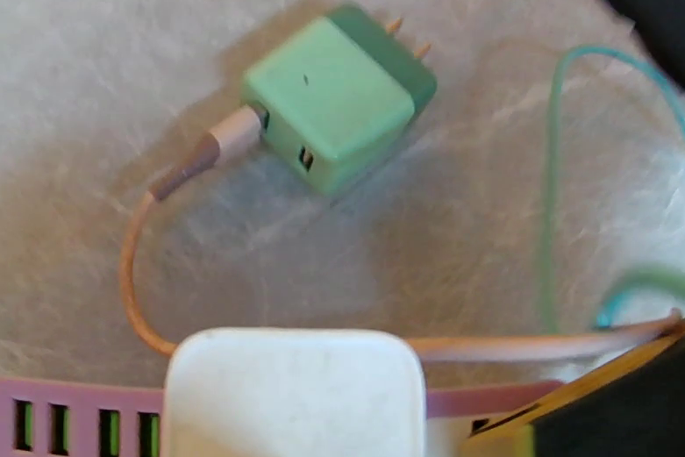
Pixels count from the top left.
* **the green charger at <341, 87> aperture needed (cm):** 5.1
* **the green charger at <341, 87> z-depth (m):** 0.166
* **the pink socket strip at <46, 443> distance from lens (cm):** 12.0
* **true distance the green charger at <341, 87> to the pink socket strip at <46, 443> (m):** 0.123
